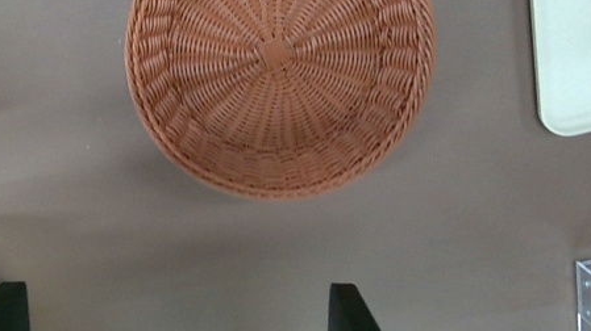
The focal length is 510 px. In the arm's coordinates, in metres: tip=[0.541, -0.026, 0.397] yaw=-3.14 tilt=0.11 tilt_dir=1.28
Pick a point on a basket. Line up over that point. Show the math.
Basket: pixel (279, 29)
Where the gripper would land: (218, 78)
Gap right in the picture ≈ 0.062 m
Gap up in the picture ≈ 0.050 m
Picture right, in the arm's axes = (cos(yaw), sin(yaw)) = (cos(-3.14), sin(-3.14)) = (-1.000, -0.002)
Picture up, in the arm's axes = (-sin(yaw), cos(yaw)) = (0.002, -1.000)
Move = gap right × picture right + gap up × picture up = 0.062 × (-1.000, -0.002) + 0.050 × (0.002, -1.000) = (-0.062, -0.050) m
Target = tip + move = (0.541, -0.026) + (-0.062, -0.050) = (0.479, -0.076) m
Length of the move = √((-0.062)² + (-0.050)²) = 0.080 m
Lined up to begin with (within 0.02 m)? 0.080 ≥ 0.02, so no
